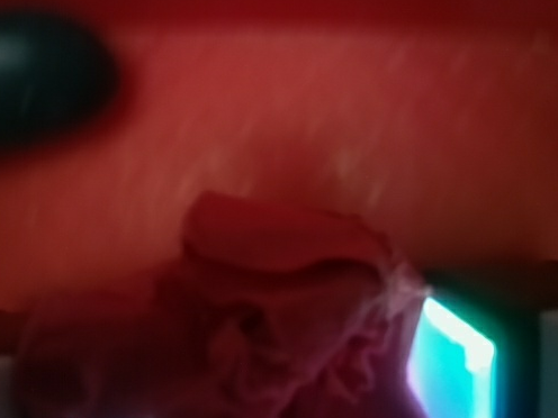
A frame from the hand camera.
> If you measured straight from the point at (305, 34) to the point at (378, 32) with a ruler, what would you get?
Approx. 0.014 metres
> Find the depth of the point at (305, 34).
Approx. 0.070 metres
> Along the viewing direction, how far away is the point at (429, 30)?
Approx. 0.070 metres
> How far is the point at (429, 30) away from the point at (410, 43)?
Approx. 0.005 metres
